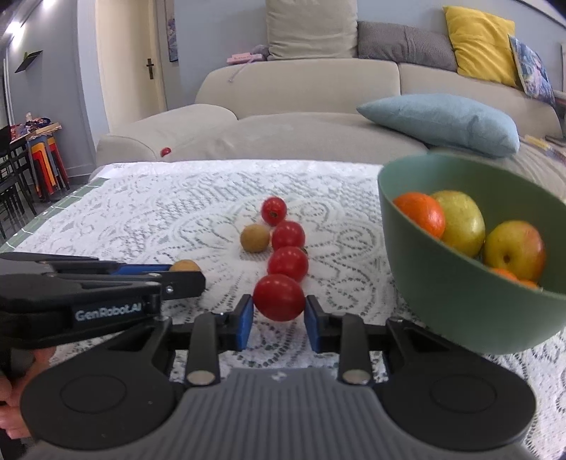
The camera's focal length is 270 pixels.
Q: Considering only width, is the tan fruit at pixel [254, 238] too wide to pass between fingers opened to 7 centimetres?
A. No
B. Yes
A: A. No
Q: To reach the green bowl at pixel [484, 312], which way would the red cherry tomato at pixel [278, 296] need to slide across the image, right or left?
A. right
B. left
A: A. right
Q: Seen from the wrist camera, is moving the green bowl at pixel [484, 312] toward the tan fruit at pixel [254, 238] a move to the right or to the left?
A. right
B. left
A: B. left
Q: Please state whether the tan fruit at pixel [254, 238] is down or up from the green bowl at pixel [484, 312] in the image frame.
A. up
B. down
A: A. up
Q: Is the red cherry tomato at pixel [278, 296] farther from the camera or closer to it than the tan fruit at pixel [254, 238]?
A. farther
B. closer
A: B. closer
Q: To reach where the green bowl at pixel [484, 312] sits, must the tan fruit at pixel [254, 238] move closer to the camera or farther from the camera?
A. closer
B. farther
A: A. closer
